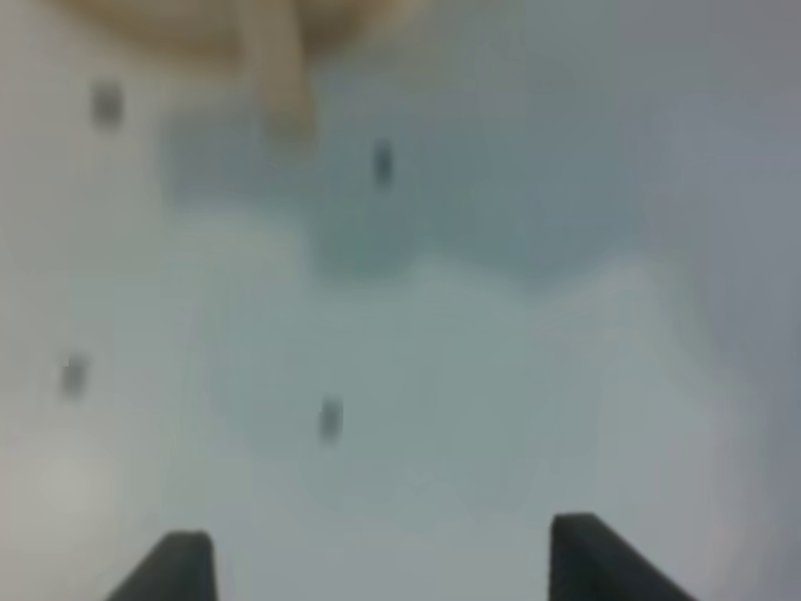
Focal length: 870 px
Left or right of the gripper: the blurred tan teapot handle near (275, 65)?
left
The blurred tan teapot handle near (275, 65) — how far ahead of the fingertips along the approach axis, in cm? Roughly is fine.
12
